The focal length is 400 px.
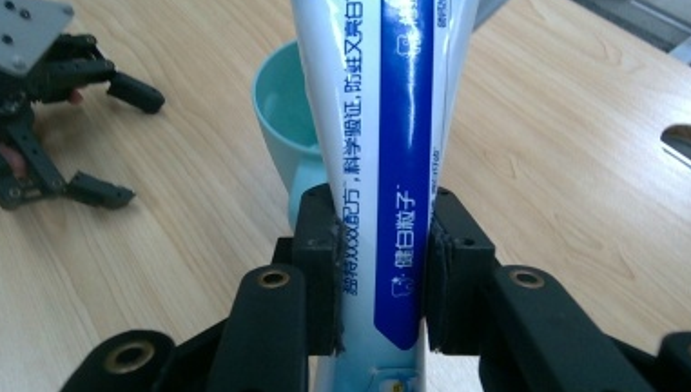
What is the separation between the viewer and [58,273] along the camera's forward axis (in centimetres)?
26.6

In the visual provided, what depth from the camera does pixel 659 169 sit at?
305 mm

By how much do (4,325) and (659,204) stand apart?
1.503 ft

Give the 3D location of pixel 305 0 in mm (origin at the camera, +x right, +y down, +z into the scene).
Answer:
(-8, -37, 74)

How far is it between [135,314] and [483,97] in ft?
1.033

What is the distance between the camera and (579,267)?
267 mm

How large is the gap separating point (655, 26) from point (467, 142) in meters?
1.405

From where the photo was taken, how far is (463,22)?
0.249 ft

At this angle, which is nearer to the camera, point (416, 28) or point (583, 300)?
point (416, 28)

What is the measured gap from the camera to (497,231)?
28.0 centimetres

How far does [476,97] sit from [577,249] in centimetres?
14.8

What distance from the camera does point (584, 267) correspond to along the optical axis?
10.50 inches

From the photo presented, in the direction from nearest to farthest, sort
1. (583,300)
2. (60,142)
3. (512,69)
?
(583,300), (60,142), (512,69)

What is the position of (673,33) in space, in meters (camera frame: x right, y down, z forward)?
(1.042, -0.516, 1.252)

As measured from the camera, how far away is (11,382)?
23.4 cm

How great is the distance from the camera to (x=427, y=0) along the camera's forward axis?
2.86 inches

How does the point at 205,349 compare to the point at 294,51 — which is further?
the point at 294,51

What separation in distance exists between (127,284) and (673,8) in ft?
5.769

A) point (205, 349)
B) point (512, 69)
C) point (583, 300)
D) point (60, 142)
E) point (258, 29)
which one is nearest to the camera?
point (205, 349)

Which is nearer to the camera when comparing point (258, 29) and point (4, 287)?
point (4, 287)

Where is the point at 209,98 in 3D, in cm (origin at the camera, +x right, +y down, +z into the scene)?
(-11.9, -8.5, 34.1)

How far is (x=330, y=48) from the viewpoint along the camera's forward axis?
0.075 metres

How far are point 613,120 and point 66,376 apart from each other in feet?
1.436
